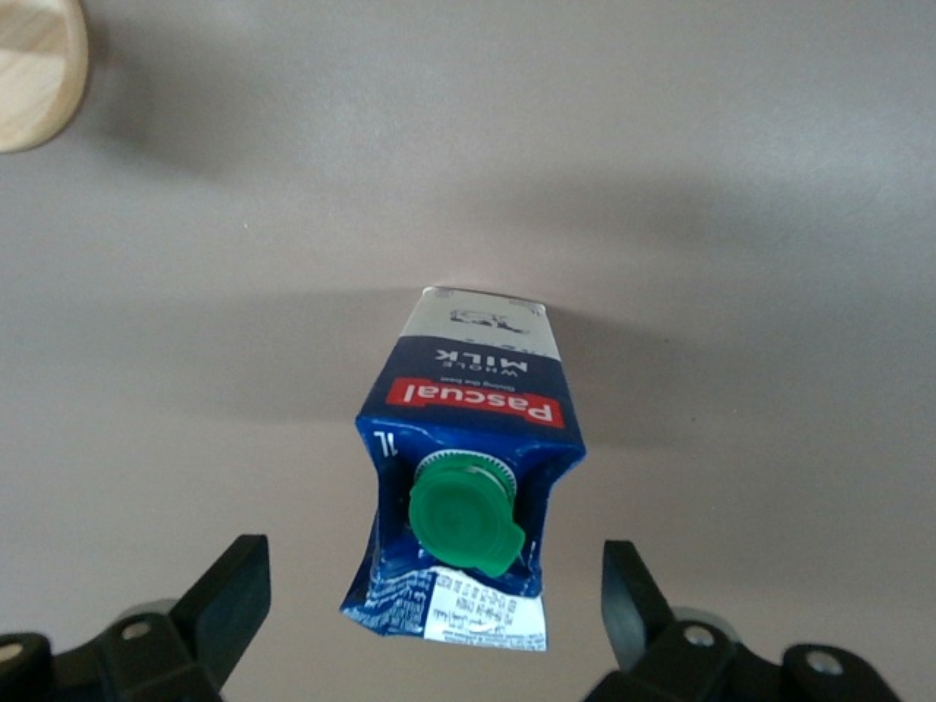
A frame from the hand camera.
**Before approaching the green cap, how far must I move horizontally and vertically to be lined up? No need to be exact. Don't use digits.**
eight millimetres right; eighteen millimetres up

